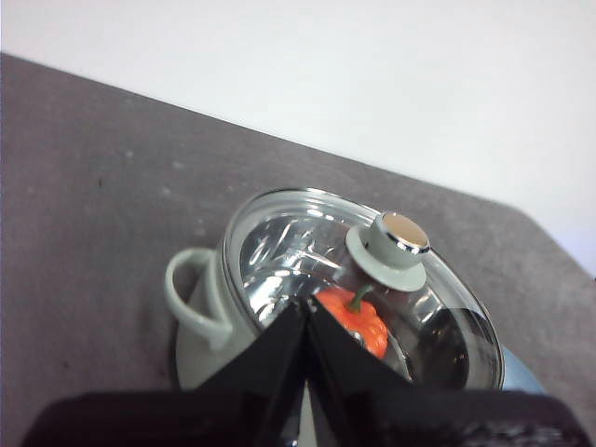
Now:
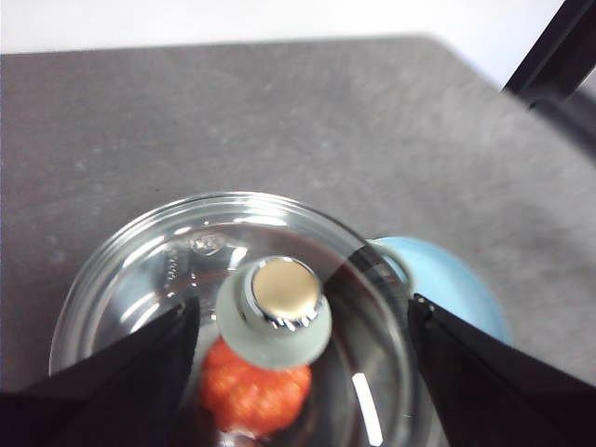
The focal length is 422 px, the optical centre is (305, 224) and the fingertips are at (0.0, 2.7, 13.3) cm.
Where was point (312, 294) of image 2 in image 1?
[420, 242]
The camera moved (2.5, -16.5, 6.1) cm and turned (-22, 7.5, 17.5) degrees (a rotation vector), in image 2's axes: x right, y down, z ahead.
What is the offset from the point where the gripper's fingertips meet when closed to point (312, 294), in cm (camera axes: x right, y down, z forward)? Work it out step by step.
In image 1: (420, 242)
Lens distortion: small
Corrected for the turn = (420, 242) rotated by (22, -7.5, -17.5) degrees = (343, 49)
Shift in y = 49 - 294 = -245 px
Pixels from centre = 49 - 224 = -175 px
Depth = (focal length · move down - pixels from centre · move ahead) / shift = (422 · (-16.5) - (-175) · 6.1) / (-245) = (-6963 - (-1067.5)) / (-245) = -5895.5 / (-245) = 24.1 cm
Right of the camera = (x - centre x) · depth / focal length = (312 - 305) · 24.1 / 422 = 0.4 cm
Down from the camera = (y - centre y) · depth / focal length = (294 - 224) · 24.1 / 422 = 4.0 cm
From the fingertips = (right, down, depth) - fingertips = (0.4, 4.0, 24.1) - (0.0, 2.7, 13.3) = (0.4, 1.3, 10.8) cm
Between the fingers? no
